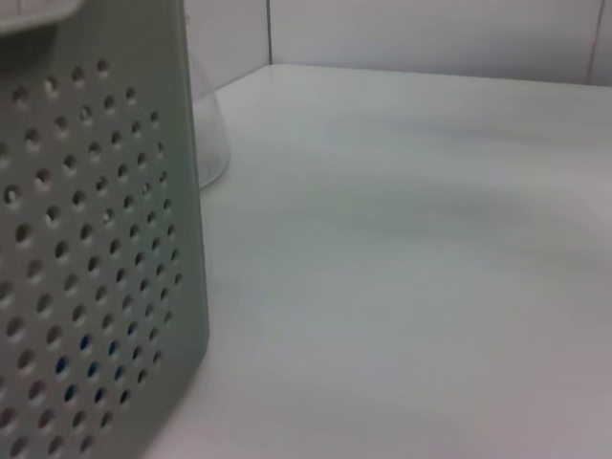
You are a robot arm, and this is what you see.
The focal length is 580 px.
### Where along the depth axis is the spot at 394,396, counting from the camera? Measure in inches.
It's roughly 9.7 in from the lens.

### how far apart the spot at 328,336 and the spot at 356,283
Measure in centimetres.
Around 4.9 cm, point to point.

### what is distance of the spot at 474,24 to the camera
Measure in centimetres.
Looks like 69.0 cm.

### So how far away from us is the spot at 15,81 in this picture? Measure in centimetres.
Its depth is about 13.2 cm.

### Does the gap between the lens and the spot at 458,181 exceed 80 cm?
No.

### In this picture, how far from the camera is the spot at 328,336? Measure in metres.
0.281 m.

